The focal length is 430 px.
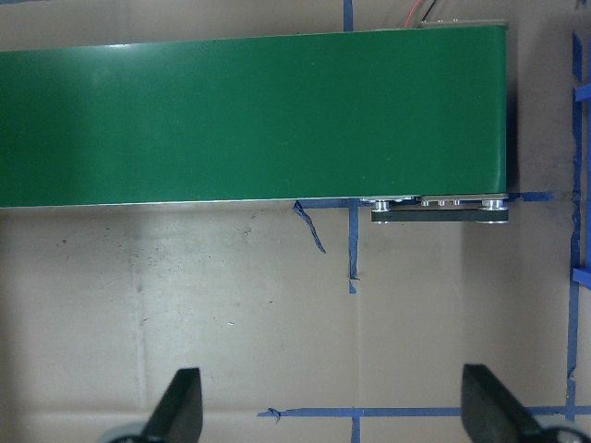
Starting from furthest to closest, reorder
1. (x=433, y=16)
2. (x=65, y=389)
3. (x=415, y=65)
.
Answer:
(x=65, y=389), (x=433, y=16), (x=415, y=65)

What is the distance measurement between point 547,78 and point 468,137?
14.1cm

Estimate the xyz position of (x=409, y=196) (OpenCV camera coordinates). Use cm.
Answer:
(10.4, -2.4, 39.8)

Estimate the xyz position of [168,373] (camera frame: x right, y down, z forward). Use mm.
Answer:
(-151, 178, 502)

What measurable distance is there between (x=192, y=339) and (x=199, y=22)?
13.95 inches

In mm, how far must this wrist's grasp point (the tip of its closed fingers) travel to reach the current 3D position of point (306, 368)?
351

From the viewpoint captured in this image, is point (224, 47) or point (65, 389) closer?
point (224, 47)

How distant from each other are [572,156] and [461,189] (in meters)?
0.159

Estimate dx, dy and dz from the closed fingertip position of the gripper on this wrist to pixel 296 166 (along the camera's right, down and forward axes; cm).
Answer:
(-1.2, -10.9, 24.4)

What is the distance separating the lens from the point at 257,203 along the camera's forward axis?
1.574 ft

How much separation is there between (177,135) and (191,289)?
181mm

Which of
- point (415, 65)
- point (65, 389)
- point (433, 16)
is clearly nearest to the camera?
point (415, 65)

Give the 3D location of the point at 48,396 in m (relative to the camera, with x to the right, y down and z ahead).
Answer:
(-0.299, 0.210, 0.513)

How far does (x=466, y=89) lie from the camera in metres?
0.392

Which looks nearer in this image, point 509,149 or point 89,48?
point 89,48

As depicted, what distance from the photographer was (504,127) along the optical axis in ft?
1.294

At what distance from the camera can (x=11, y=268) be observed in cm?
50.1

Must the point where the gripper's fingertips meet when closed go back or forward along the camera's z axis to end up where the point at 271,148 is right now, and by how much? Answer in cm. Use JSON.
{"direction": "forward", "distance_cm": 24.4}

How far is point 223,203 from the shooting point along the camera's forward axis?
18.97 inches

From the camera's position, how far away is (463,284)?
1.561 feet

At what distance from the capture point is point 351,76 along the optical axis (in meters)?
0.396

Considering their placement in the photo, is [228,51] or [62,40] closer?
[228,51]

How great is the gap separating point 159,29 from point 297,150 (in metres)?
0.219

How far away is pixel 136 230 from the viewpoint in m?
0.490

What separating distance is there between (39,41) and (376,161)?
39.8 centimetres

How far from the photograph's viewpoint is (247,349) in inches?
19.49

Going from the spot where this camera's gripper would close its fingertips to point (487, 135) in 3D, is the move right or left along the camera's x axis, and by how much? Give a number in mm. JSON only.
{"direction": "right", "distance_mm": 162}
